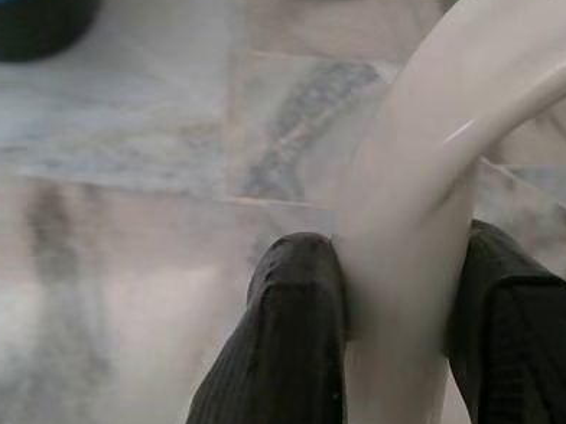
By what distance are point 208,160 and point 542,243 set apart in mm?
508

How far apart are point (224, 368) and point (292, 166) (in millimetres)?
737

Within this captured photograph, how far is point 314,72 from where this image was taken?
85.0cm

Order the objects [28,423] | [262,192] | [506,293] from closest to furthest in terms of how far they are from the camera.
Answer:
1. [506,293]
2. [28,423]
3. [262,192]

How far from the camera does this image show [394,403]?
0.095 m

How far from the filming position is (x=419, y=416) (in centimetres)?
10.1

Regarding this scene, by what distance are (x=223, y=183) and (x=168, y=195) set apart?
0.073 metres

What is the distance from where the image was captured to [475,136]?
69 millimetres

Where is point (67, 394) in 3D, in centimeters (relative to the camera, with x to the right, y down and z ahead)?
(-24.0, 20.4, 64.8)

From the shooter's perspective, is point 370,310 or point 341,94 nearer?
point 370,310

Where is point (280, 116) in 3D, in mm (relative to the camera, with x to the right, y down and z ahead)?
(-2, -136, 817)

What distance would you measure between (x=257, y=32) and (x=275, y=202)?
26.5 cm

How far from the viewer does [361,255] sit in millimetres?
81

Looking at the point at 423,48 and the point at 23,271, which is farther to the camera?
the point at 23,271

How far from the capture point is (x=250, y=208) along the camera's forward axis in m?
0.760

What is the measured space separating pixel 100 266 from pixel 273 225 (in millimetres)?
220

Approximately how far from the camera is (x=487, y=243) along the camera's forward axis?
84 millimetres

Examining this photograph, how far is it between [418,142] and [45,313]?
672 mm

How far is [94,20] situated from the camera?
81.6cm

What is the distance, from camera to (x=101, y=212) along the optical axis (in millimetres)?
716

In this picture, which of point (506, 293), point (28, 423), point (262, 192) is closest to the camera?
point (506, 293)

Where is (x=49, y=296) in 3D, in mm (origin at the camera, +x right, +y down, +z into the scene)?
(-268, 97, 674)

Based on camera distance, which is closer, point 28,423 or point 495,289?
point 495,289
